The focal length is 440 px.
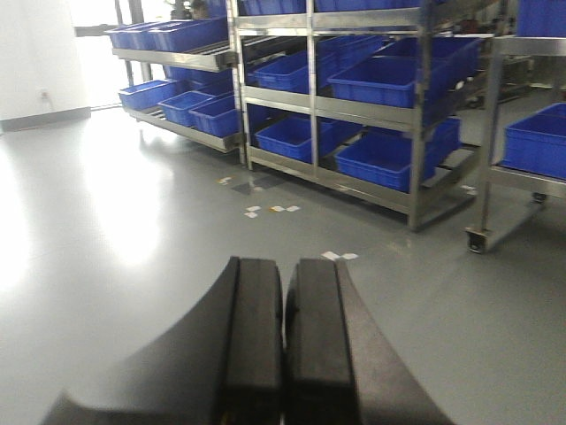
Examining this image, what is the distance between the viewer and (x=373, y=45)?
2.712m

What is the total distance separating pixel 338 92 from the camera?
2122 mm

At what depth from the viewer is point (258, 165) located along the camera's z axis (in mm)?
3022

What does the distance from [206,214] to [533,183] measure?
1.503 meters

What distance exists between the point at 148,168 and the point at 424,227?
1932 mm

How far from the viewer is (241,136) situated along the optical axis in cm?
289.0

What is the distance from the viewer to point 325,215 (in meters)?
2.238

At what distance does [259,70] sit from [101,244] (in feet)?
4.231

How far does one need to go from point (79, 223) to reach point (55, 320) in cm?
84.3

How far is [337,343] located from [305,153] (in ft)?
7.926

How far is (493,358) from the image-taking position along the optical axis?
4.175ft

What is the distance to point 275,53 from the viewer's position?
279.9cm

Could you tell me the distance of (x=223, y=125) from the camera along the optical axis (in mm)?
2898

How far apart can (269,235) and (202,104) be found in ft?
4.636

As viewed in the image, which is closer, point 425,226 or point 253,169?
point 425,226

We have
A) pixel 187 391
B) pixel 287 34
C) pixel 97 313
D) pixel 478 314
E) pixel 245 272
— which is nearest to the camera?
pixel 187 391

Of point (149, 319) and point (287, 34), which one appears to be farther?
point (287, 34)

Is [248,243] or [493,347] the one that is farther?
[248,243]

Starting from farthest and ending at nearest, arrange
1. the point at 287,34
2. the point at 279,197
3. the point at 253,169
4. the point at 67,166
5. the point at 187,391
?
the point at 67,166
the point at 253,169
the point at 279,197
the point at 287,34
the point at 187,391

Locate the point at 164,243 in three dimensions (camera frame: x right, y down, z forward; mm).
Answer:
(-507, 235, 2080)

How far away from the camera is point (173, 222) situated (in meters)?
2.272

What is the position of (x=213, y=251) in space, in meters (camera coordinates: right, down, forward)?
(-0.260, 0.261, 1.979)

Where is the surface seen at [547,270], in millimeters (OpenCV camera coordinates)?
(1044, 290, 1661)
